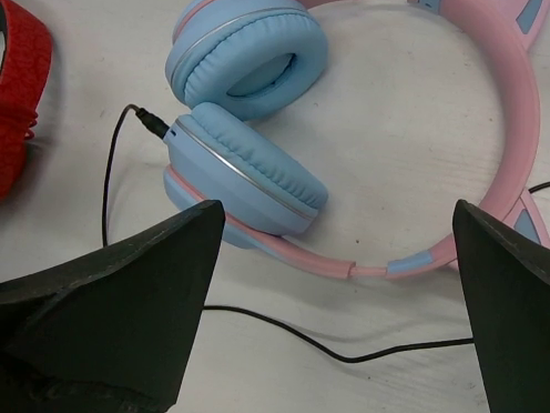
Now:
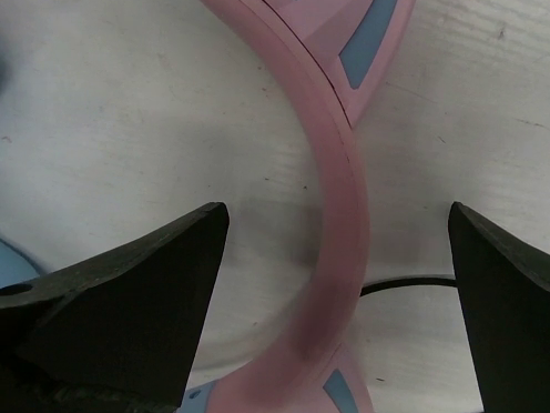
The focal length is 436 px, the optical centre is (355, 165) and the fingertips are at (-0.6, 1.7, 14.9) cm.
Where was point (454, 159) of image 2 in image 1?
out of view
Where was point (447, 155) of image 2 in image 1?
out of view
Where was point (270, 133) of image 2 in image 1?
[468, 88]
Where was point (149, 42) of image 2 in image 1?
[403, 47]
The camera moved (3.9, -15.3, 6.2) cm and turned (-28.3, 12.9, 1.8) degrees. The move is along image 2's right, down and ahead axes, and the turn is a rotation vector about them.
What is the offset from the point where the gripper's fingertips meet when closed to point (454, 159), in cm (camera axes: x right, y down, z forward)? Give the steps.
In image 1: out of view, so can't triangulate
Depth ≈ 14.8 cm
Right of the camera = (x − centre x) × depth / focal length = (454 − 355) × 14.8 / 436 = 3.4 cm
Down from the camera = (y − centre y) × depth / focal length = (159 − 165) × 14.8 / 436 = -0.2 cm
Offset = (right, down, depth) − fingertips = (3.4, -0.2, 14.8) − (-0.6, 1.7, 14.9) = (4.0, -1.9, -0.1) cm
Between the fingers? maybe
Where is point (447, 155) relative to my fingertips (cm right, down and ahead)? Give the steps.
In image 1: out of view, so can't triangulate
Depth ≈ 14.7 cm
Right of the camera = (x − centre x) × depth / focal length = (447 − 355) × 14.7 / 436 = 3.1 cm
Down from the camera = (y − centre y) × depth / focal length = (155 − 165) × 14.7 / 436 = -0.3 cm
Offset = (right, down, depth) − fingertips = (3.1, -0.3, 14.7) − (-0.6, 1.7, 14.9) = (3.7, -2.0, -0.2) cm
Between the fingers? maybe
